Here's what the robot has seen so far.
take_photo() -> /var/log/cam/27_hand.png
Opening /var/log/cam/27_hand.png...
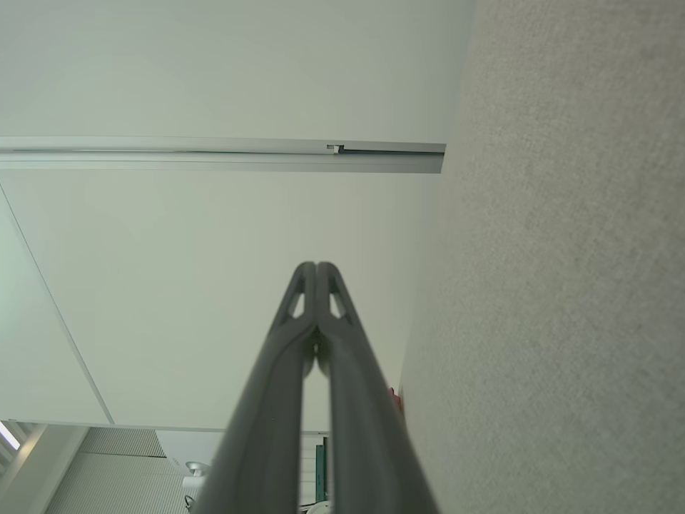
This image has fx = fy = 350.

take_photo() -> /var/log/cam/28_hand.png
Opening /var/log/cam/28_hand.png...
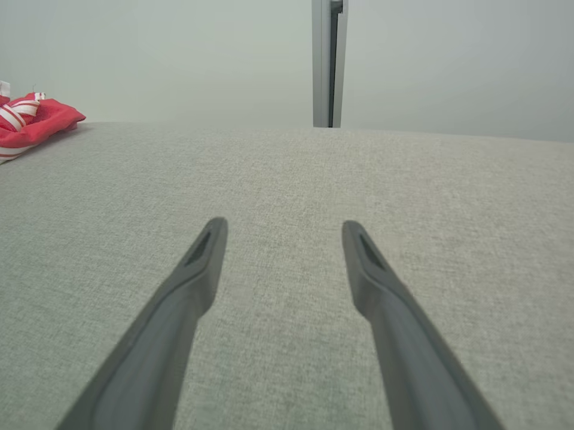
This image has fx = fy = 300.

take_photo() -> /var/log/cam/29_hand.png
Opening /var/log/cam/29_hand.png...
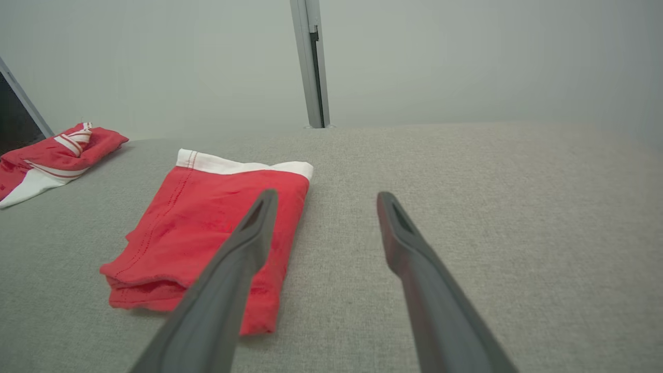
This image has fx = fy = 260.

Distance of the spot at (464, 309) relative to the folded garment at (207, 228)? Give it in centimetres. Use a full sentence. The real-world distance between the folded garment at (207, 228) and the spot at (464, 309) is approximately 20.5 centimeters.
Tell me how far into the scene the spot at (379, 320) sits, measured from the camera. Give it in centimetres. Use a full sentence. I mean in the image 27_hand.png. The depth of the spot at (379, 320) is 97.2 centimeters.
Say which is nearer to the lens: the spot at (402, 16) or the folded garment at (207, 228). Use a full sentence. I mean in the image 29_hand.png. Between the spot at (402, 16) and the folded garment at (207, 228), the one closer to the camera is the folded garment at (207, 228).
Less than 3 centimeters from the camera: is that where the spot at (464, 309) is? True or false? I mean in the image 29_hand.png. false
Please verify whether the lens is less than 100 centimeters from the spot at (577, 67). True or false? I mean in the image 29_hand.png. true
